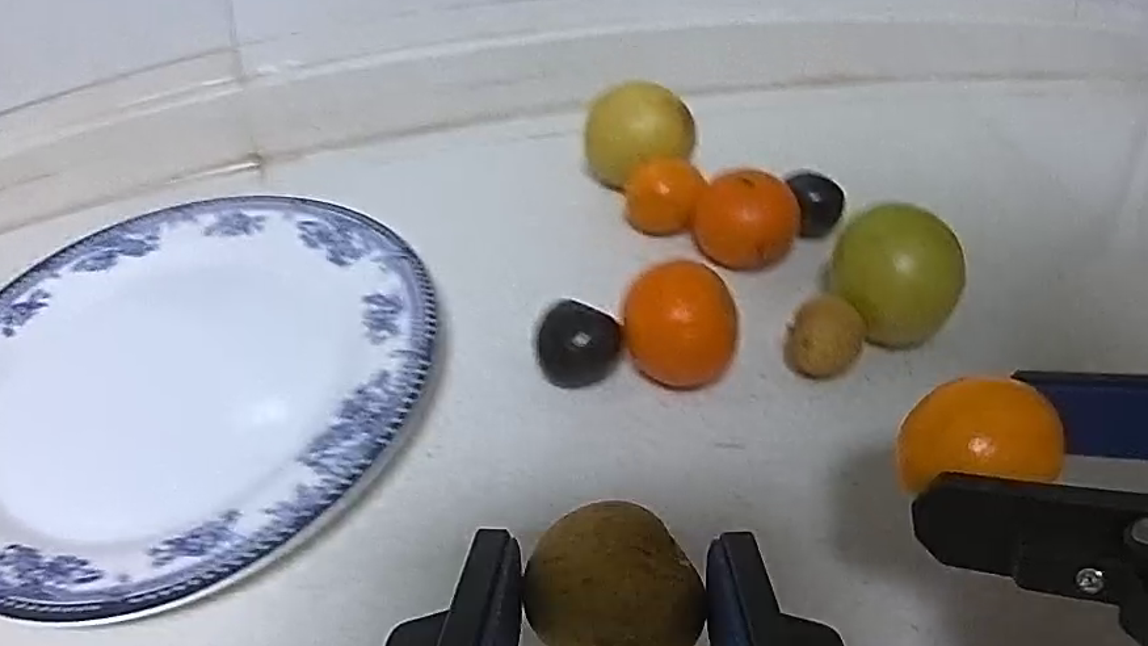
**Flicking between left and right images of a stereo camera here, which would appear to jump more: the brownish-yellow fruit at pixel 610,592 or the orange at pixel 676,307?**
the brownish-yellow fruit

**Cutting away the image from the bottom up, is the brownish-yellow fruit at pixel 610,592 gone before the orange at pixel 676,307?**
yes

